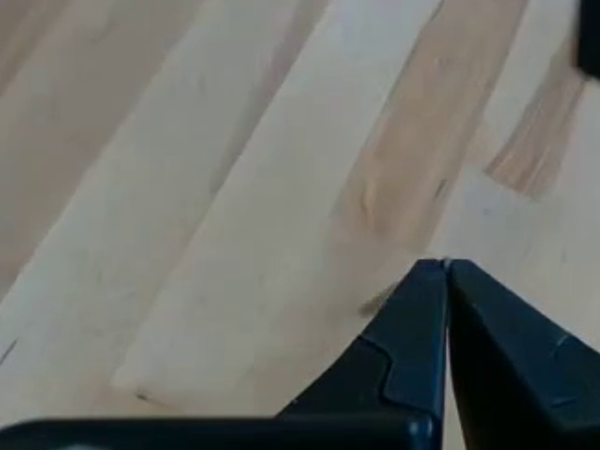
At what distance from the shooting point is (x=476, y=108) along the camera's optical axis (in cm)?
27.0

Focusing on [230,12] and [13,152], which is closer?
[13,152]

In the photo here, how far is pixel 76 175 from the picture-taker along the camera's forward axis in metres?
0.244

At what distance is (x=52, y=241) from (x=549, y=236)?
0.663 ft

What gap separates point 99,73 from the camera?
25.4 centimetres

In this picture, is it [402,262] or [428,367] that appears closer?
[428,367]

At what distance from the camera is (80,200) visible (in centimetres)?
24.2

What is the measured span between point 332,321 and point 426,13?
0.152 m

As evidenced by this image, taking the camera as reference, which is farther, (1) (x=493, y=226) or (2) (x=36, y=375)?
(1) (x=493, y=226)

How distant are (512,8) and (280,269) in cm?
17.5

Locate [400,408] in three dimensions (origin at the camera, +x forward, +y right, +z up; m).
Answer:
(0.059, 0.010, -0.018)

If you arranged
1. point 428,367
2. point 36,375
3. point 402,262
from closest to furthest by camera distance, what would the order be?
point 428,367 < point 36,375 < point 402,262

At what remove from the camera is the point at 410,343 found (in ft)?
0.236

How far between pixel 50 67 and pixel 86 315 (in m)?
0.099

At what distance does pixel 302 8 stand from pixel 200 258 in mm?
121

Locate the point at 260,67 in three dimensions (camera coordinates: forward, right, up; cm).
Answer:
(26.2, -1.6, 6.8)

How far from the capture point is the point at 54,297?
0.233 metres

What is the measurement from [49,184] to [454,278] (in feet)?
0.626

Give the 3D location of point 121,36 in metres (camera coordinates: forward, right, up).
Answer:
(0.259, -0.072, 0.079)

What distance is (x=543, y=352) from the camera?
0.068m

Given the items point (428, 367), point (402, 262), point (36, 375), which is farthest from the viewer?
point (402, 262)

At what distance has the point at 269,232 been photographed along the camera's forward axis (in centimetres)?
24.6

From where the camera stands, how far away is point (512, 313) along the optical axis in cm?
7.9
